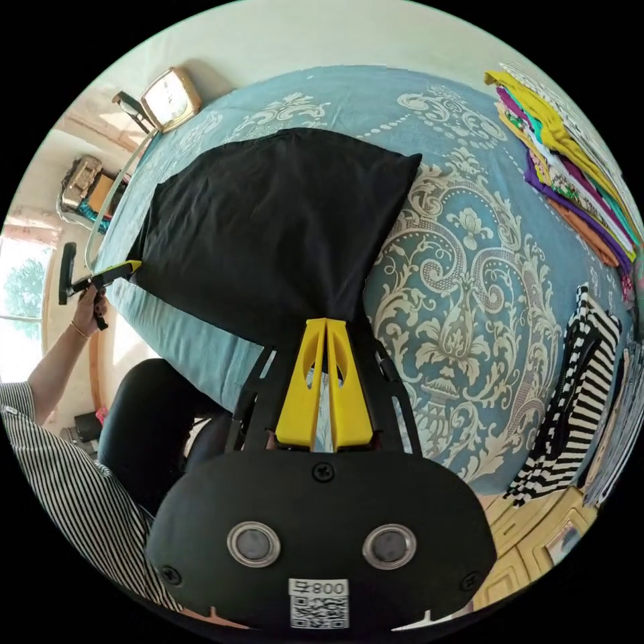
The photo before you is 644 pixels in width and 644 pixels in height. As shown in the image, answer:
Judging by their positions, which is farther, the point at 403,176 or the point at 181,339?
the point at 181,339

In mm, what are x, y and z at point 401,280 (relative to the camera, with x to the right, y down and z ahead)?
(80, -49, 182)

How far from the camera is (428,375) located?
169 mm

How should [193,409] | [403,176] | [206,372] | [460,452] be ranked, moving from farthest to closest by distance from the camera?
[193,409] → [206,372] → [403,176] → [460,452]

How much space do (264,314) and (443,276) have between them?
7.98 inches

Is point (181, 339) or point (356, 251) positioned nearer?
point (356, 251)

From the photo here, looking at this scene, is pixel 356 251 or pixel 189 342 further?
pixel 189 342

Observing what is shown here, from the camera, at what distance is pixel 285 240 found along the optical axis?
207 millimetres

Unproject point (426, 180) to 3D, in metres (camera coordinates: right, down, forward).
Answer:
(0.130, -0.187, 0.174)

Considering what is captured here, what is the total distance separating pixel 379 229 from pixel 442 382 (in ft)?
0.564

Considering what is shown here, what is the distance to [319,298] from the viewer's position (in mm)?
194

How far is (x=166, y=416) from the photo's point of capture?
217 millimetres

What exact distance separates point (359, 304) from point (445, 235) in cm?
13.2

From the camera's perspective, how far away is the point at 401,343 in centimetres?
17.8

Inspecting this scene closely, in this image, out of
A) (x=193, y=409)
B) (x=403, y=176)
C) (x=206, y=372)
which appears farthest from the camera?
(x=193, y=409)

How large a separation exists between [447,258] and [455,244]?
23 millimetres

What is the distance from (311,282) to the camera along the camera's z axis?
0.197 metres

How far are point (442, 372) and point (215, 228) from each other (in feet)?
1.195

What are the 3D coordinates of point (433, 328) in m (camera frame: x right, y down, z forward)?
(0.110, 0.001, 0.172)

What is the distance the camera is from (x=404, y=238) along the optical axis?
182 millimetres

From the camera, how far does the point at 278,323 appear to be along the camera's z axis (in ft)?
0.667

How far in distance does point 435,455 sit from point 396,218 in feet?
0.883

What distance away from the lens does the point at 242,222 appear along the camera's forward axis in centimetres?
23.0
